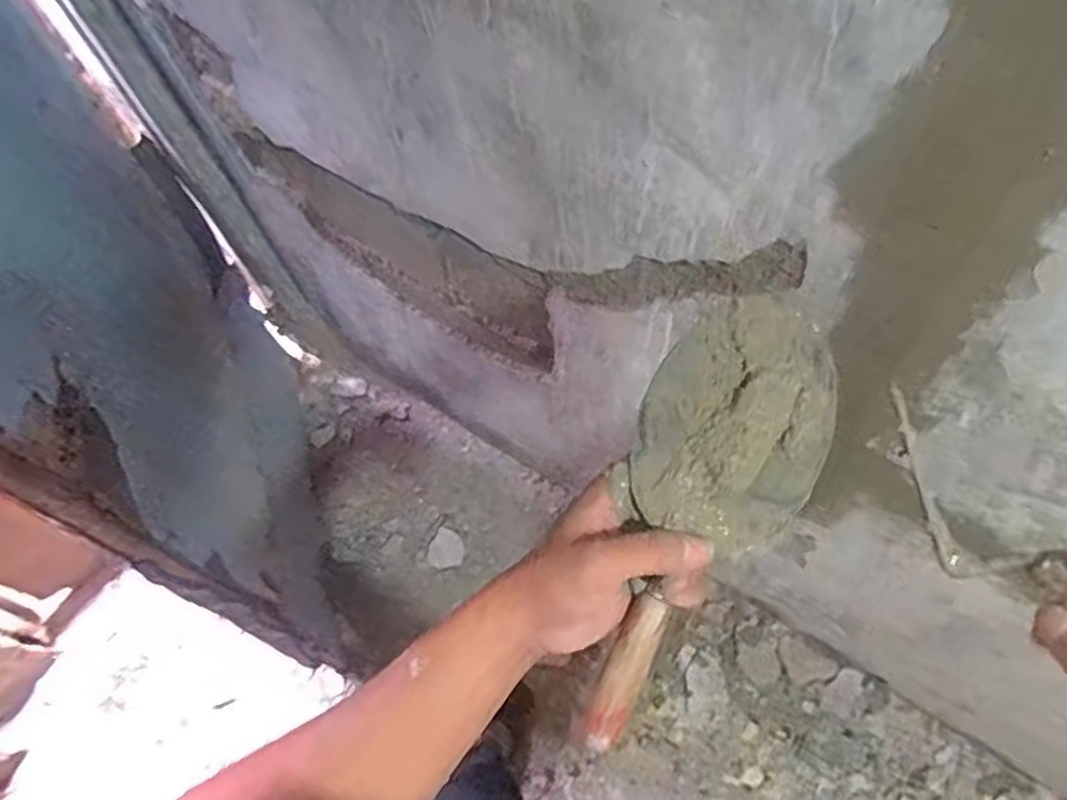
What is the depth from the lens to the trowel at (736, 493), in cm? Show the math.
Edge pixels: (782, 302), (602, 750)
Physical size across the view ≈ 28.1 cm
Size in the image = √((782 - 602)² + (750 - 302)²) = 483 px
Focal length ≈ 730 px
Distance from the camera = focal length · physical size / size in the image = 730 · 28.1 / 483 = 42.5 cm
